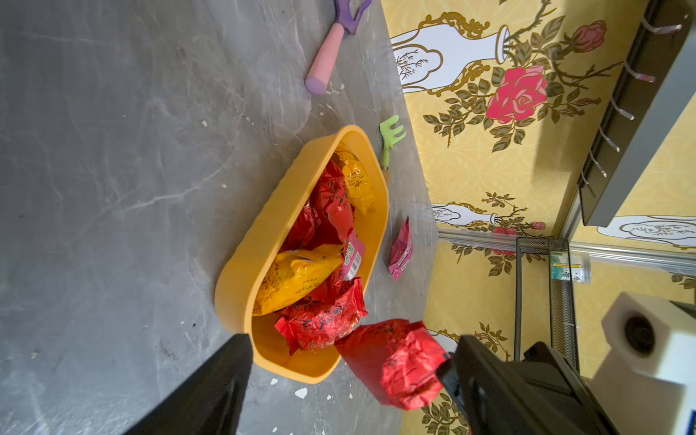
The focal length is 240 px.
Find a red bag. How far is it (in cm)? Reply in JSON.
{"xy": [392, 354], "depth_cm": 15.9}
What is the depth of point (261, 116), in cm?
24.7
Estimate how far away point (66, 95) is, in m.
0.14
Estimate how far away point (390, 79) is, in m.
0.51
